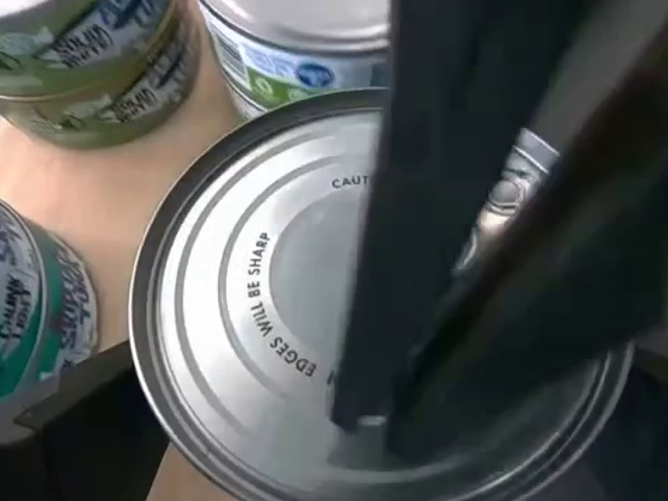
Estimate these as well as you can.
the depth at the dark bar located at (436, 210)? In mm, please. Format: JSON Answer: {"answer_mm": 46}
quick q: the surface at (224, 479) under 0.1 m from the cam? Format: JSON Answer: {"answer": true}
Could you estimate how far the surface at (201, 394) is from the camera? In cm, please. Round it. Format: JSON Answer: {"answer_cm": 7}
